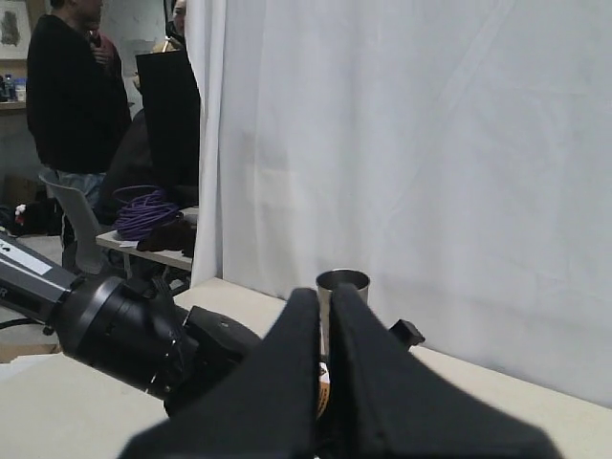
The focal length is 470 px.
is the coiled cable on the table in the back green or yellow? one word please purple
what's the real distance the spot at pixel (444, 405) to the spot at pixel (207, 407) 0.032 m
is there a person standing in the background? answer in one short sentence yes, someone in dark clothes is standing at the left.
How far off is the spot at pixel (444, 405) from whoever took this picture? 0.064 m
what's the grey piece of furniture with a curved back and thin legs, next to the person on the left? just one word chair
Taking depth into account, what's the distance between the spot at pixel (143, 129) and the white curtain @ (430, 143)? 1.164 m
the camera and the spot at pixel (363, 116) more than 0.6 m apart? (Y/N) Y
